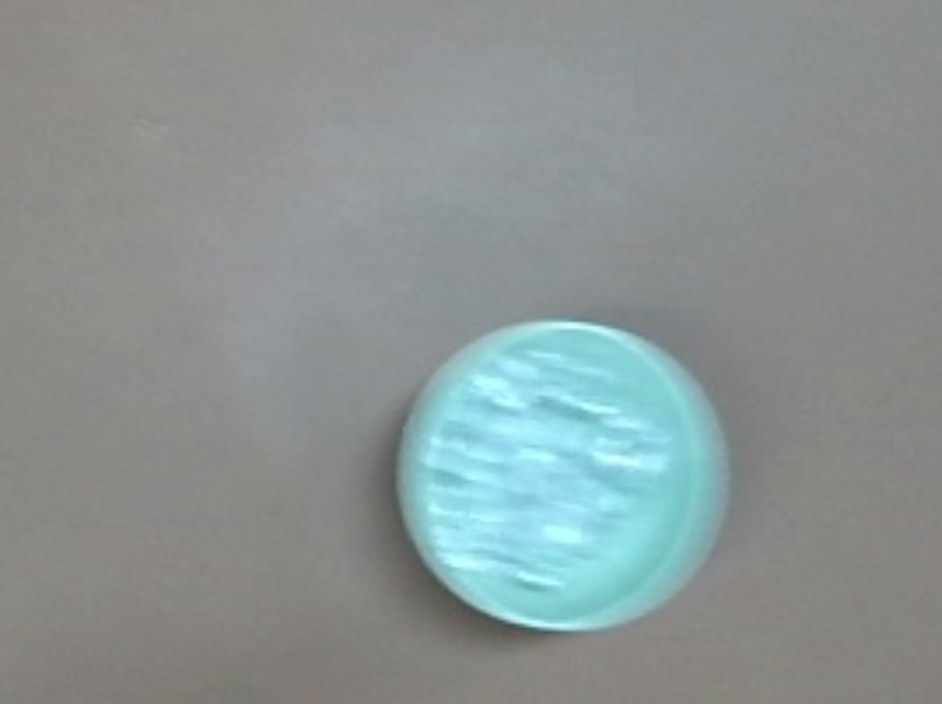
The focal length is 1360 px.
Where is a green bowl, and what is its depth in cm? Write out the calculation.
Location: (562, 474)
Edges: (563, 320), (563, 628)
Size in pixels = 628 - 320 = 308 px
True size ≈ 13.6 cm
Depth = focal length * true size / size in pixels = 1360 * 13.6 / 308 = 60.1 cm
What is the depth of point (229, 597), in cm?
63.3
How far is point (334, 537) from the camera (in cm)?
63.6
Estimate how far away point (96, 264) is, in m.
0.620
